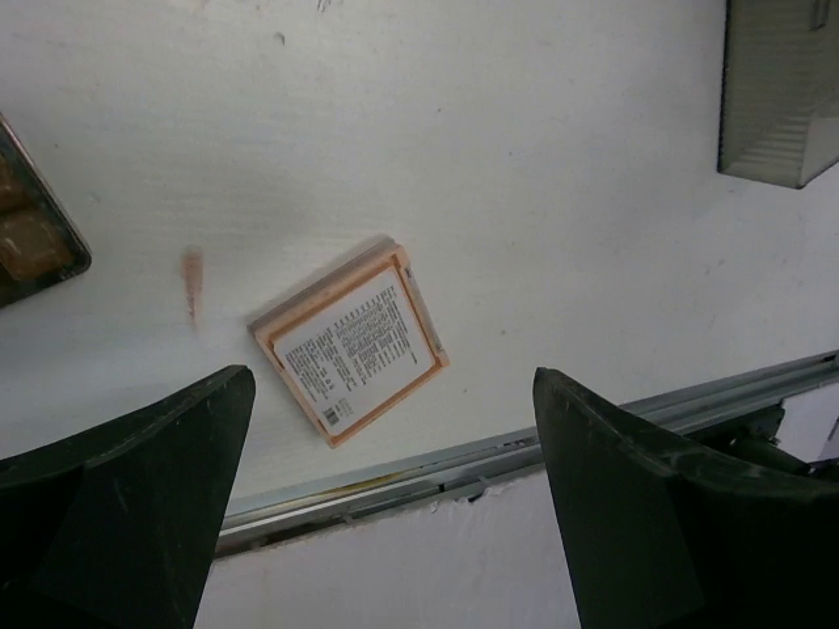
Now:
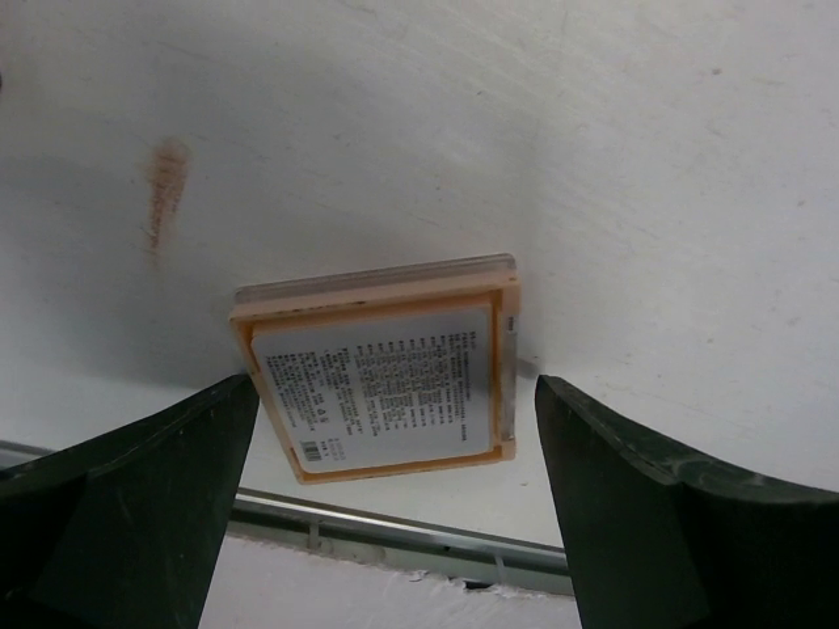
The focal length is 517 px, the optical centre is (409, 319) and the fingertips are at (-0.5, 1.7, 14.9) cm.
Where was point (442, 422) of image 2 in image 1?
[399, 355]
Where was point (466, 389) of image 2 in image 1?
[402, 326]
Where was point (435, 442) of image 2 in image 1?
[401, 372]
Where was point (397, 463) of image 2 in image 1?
[386, 399]
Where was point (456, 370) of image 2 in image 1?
[392, 315]
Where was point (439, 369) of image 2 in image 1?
[383, 319]
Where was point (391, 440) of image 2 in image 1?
[375, 383]
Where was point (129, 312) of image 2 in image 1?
[185, 371]
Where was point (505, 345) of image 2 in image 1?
[411, 287]
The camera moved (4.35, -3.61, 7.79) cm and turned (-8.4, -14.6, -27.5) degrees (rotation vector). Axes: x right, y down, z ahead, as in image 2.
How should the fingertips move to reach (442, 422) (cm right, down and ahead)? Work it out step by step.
Same point in image 1: (399, 355)
Lens distortion: small
With the camera's turn undone = (399, 355) rotated by (8.4, 14.6, 27.5) degrees = (530, 304)
Disparity in y = 304 - 422 = -118 px
Pixels from centre = 304 - 319 = -15 px
Depth = (focal length * move down - pixels from centre * move ahead) / disparity = (517 * (-3.61) - (-15) * 7.79) / (-118) = (-1866.37 - (-116.85)) / (-118) = -1749.52 / (-118) = 14.8 cm
Right of the camera = (x - centre x) * depth / focal length = (442 - 409) * 14.8 / 517 = 0.9 cm
Down from the camera = (y - centre y) * depth / focal length = (422 - 319) * 14.8 / 517 = 2.9 cm
From the fingertips = (right, down, depth) - fingertips = (0.9, 2.9, 14.8) - (-0.5, 1.7, 14.9) = (1.4, 1.2, -0.1) cm
Between the fingers? yes
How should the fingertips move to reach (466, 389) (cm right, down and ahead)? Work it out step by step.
Same point in image 1: (402, 326)
Lens distortion: small
With the camera's turn undone = (402, 326) rotated by (8.4, 14.6, 27.5) degrees = (548, 279)
Disparity in y = 279 - 389 = -110 px
Pixels from centre = 279 - 319 = -40 px
Depth = (focal length * move down - pixels from centre * move ahead) / disparity = (517 * (-3.61) - (-40) * 7.79) / (-110) = (-1866.37 - (-311.6)) / (-110) = -1554.77 / (-110) = 14.1 cm
Right of the camera = (x - centre x) * depth / focal length = (466 - 409) * 14.1 / 517 = 1.6 cm
Down from the camera = (y - centre y) * depth / focal length = (389 - 319) * 14.1 / 517 = 1.9 cm
From the fingertips = (right, down, depth) - fingertips = (1.6, 1.9, 14.1) - (-0.5, 1.7, 14.9) = (2.1, 0.2, -0.8) cm
Between the fingers? maybe
